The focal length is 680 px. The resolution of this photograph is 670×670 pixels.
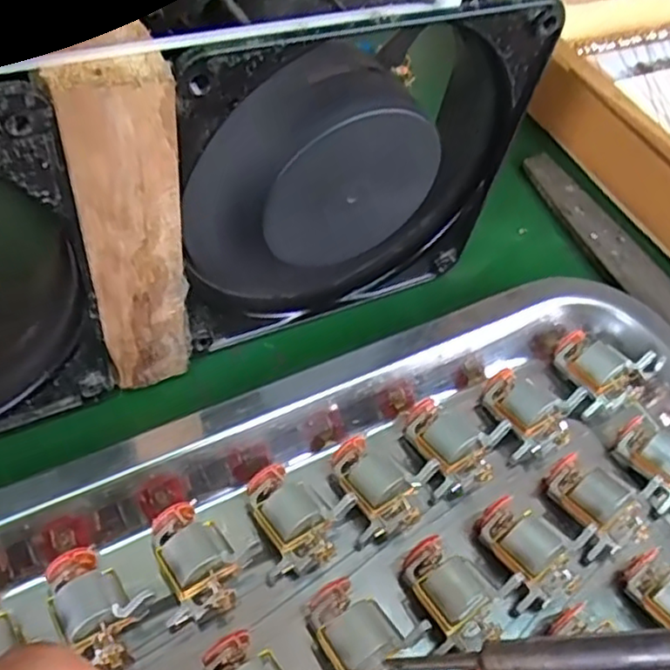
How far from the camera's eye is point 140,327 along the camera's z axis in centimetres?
20.6

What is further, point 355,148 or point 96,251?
point 355,148

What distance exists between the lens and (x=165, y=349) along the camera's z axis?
22.1 centimetres

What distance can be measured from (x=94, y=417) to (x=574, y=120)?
0.259 meters

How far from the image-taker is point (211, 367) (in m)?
0.243

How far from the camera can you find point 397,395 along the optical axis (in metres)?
0.249

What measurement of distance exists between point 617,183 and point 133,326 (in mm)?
237

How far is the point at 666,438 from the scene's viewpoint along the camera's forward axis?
23.5cm

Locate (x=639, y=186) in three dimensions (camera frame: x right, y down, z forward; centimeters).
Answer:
(13.9, -6.8, 31.2)

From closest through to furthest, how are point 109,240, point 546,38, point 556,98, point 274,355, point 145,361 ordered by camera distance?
1. point 109,240
2. point 546,38
3. point 145,361
4. point 274,355
5. point 556,98

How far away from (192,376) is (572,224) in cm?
18.5

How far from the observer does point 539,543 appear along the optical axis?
0.206m

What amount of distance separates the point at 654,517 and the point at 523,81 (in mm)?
151

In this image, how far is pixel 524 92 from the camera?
21.8cm

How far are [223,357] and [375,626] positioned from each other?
10.6 centimetres

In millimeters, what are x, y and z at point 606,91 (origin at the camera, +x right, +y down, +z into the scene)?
(128, -115, 321)

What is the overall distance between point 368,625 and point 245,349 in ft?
0.347

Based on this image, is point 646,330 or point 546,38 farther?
point 646,330

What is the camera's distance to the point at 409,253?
10.75 inches

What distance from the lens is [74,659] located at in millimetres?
112

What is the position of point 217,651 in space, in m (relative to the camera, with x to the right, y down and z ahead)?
(-0.032, 0.085, 0.181)

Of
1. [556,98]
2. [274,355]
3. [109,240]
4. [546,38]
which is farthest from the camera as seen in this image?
[556,98]

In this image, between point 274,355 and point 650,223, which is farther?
point 650,223
